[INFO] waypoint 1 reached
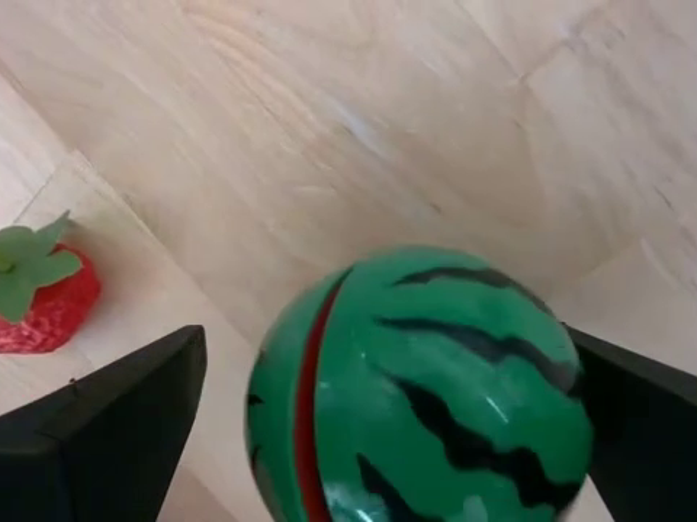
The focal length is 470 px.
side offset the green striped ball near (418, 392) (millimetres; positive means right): 3
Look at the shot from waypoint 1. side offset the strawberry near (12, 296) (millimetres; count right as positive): -84
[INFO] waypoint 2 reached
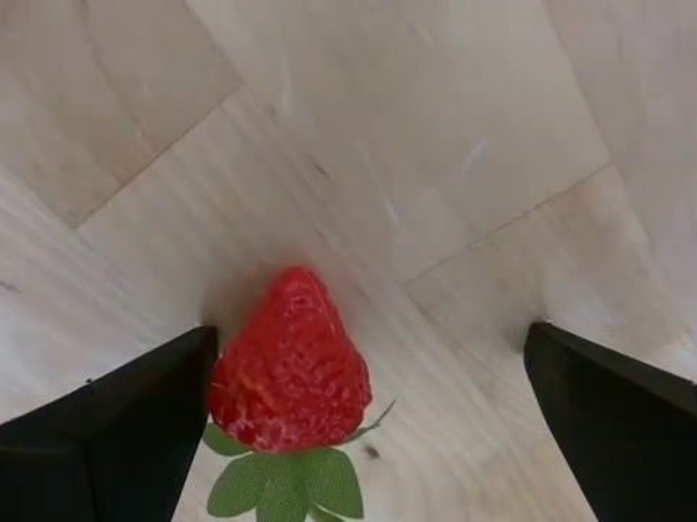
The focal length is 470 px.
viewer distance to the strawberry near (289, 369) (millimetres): 88
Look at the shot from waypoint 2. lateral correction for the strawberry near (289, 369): left
